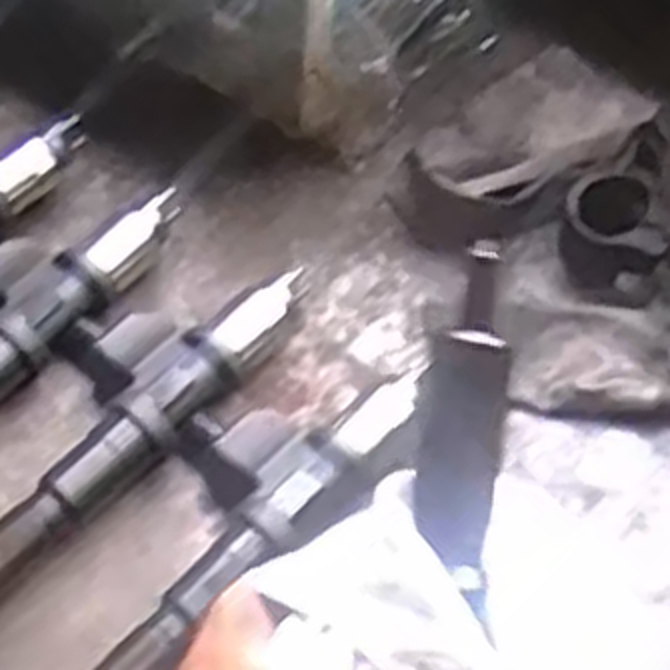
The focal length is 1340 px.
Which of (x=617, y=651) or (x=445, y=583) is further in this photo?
(x=617, y=651)

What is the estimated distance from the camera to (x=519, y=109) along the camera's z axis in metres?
0.646

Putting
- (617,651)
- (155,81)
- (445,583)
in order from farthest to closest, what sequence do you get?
1. (155,81)
2. (617,651)
3. (445,583)

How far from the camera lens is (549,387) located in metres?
0.552

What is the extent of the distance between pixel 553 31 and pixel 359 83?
12.3 cm

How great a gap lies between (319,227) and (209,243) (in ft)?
0.166

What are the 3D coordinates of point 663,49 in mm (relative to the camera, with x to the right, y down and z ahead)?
(163, -142, 660)

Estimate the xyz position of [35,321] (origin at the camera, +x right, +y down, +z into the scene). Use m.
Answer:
(-0.122, -0.006, 0.546)

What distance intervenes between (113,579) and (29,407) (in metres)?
0.085

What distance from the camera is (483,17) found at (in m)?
0.677

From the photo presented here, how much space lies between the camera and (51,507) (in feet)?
1.639

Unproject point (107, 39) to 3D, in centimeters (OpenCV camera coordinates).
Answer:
(-10.9, -14.2, 63.3)

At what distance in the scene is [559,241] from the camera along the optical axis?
60.1 centimetres

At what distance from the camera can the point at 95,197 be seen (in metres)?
0.612

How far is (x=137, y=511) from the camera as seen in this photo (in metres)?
0.516

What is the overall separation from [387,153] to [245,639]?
0.346 meters

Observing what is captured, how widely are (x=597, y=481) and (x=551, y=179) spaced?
14.2cm

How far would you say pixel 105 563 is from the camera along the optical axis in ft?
1.668

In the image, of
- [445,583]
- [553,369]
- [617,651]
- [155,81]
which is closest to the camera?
[445,583]

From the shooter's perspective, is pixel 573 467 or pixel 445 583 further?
pixel 573 467

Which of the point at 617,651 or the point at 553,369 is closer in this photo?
the point at 617,651

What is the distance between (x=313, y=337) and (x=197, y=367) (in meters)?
0.061

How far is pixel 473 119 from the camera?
641 mm
